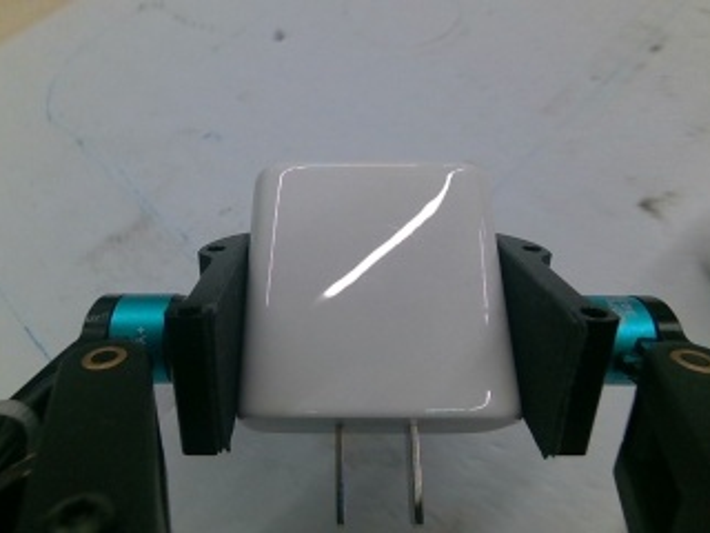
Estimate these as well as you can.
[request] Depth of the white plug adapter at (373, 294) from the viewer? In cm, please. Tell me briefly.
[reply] It's 9.3 centimeters away.
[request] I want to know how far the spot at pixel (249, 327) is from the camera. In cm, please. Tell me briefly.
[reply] Its depth is about 9.1 centimeters.
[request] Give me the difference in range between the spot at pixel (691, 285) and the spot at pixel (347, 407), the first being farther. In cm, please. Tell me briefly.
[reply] by 6.4 centimeters
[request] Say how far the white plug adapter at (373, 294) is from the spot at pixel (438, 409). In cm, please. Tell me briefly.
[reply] Close to 2.4 centimeters.
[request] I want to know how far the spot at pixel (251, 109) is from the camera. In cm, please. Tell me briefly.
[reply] Roughly 18.6 centimeters.
